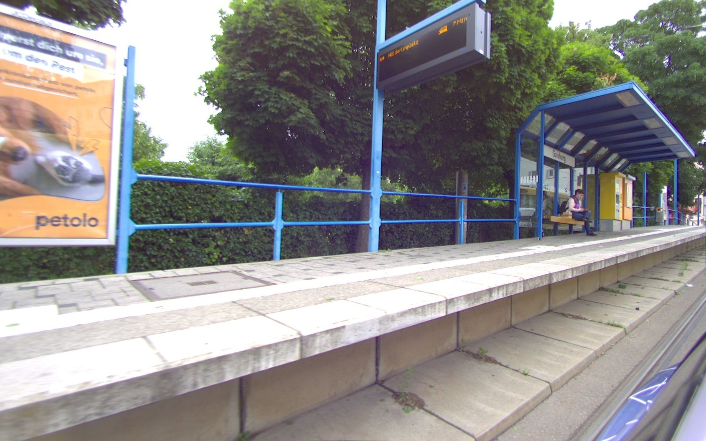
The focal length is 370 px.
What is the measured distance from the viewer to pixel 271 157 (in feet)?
22.1

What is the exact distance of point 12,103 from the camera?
2.93 metres

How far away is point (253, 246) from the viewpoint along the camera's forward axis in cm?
716

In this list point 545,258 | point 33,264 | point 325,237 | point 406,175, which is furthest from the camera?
point 406,175

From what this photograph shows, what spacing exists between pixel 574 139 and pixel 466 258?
9.24 meters

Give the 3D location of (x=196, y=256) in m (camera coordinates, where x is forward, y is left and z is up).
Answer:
(6.60, 2.74, -0.70)

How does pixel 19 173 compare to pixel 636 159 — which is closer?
pixel 19 173

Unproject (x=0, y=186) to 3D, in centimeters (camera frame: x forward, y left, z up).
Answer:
(290, 276, 23)

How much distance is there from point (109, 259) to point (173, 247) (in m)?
0.95

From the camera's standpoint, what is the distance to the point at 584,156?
1174 cm

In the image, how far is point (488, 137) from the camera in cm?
880

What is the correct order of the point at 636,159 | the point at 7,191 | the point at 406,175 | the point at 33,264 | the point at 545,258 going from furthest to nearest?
the point at 636,159, the point at 406,175, the point at 33,264, the point at 545,258, the point at 7,191

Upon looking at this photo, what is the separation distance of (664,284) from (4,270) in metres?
11.3

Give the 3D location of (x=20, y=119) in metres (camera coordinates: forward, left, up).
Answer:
(2.97, 2.67, 0.76)

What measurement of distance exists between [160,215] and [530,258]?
5741mm

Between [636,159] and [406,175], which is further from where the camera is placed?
[636,159]

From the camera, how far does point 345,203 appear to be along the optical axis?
9.39m

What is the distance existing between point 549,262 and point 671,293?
438cm

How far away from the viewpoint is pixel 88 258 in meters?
5.70

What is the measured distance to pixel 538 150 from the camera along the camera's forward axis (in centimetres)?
1004

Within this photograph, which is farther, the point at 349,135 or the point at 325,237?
the point at 325,237

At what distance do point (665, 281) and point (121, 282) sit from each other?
1049 centimetres

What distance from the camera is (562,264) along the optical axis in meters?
4.04
